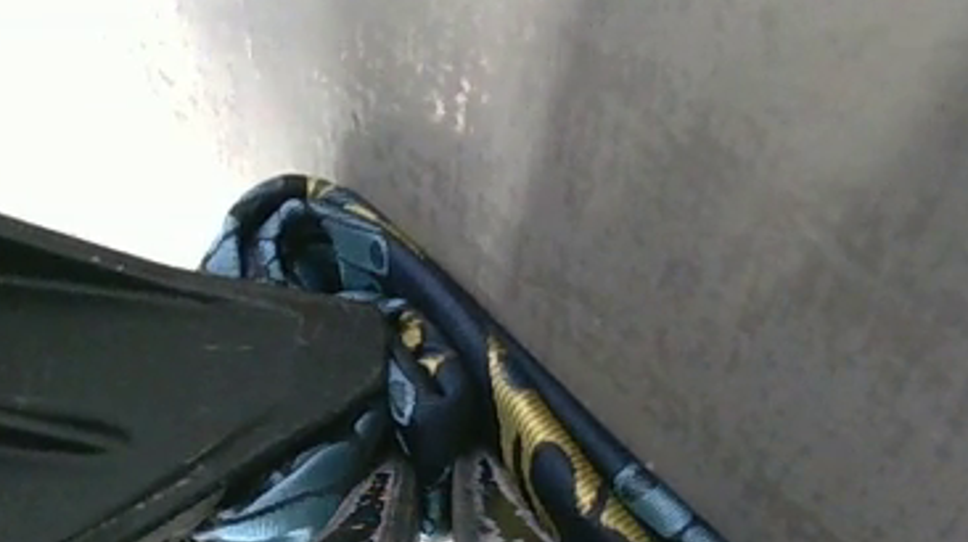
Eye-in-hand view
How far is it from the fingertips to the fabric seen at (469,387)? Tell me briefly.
0.9in away.
